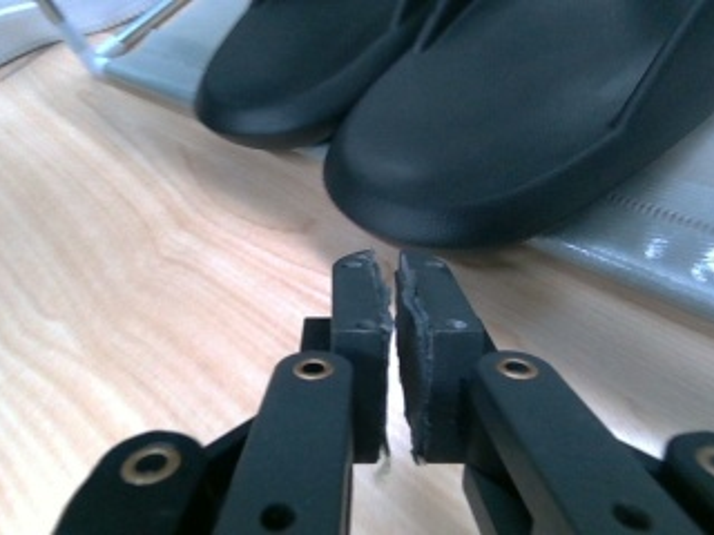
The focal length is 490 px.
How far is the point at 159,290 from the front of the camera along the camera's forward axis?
194mm

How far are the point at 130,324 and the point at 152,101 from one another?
14.8cm

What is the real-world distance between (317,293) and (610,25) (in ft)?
0.434

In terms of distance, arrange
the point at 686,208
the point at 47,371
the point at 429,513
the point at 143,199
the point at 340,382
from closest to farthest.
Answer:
1. the point at 340,382
2. the point at 429,513
3. the point at 686,208
4. the point at 47,371
5. the point at 143,199

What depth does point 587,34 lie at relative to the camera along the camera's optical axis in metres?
0.159

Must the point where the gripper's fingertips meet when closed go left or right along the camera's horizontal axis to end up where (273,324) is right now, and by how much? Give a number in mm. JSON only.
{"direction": "left", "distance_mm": 36}

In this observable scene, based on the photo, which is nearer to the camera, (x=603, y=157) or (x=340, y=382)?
(x=340, y=382)

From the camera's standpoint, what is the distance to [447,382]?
0.242ft

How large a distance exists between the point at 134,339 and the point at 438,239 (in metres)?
0.122

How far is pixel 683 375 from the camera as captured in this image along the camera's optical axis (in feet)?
0.431

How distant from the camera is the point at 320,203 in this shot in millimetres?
199

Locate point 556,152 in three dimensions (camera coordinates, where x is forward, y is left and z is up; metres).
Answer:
(0.137, -0.056, 0.032)

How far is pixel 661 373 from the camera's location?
0.437 feet

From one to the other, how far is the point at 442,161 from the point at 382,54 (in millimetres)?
66

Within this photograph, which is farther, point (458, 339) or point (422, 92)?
point (422, 92)

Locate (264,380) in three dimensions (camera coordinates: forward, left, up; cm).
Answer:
(16.1, 3.1, -3.8)

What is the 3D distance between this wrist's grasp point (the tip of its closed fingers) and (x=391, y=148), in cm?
5.8

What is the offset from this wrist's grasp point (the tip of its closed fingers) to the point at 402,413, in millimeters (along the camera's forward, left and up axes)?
(25, -6, -35)

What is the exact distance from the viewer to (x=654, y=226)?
0.151m

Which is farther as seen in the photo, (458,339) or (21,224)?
(21,224)

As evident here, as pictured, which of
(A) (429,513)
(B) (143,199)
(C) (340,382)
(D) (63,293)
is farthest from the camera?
(B) (143,199)

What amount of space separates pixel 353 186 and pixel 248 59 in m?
0.093

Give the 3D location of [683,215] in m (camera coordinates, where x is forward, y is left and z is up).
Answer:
(0.151, -0.101, 0.016)

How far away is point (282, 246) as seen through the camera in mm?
191

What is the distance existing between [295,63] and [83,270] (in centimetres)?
12.9

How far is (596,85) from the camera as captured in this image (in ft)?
0.475

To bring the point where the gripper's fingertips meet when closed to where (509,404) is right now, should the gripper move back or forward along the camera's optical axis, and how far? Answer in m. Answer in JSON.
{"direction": "back", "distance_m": 0.052}
